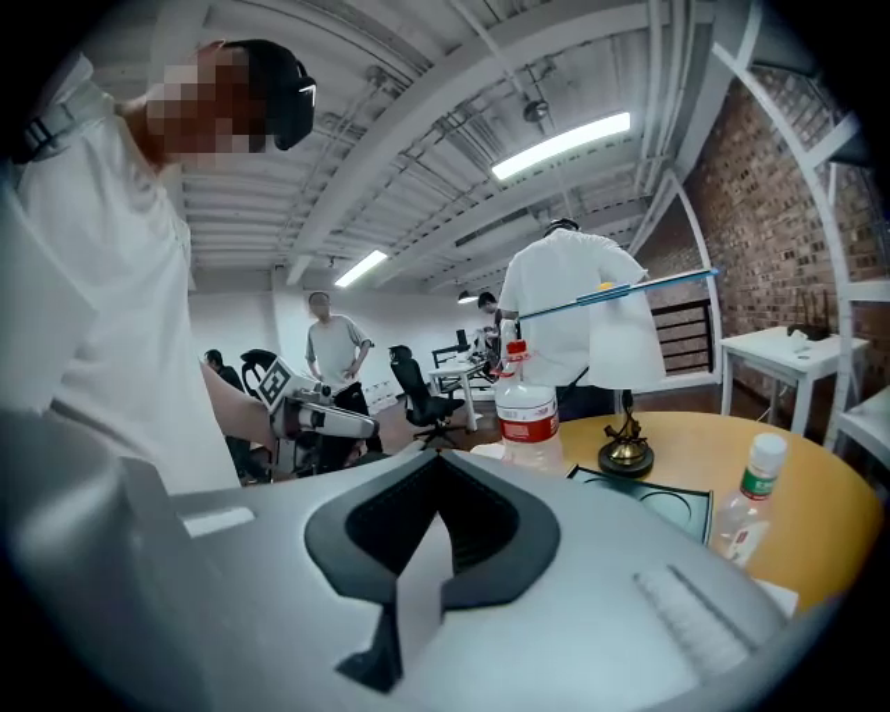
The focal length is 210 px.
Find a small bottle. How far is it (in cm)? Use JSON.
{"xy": [526, 406], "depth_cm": 29.6}
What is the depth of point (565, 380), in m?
0.758
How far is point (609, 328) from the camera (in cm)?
32.0
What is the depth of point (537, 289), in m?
0.733
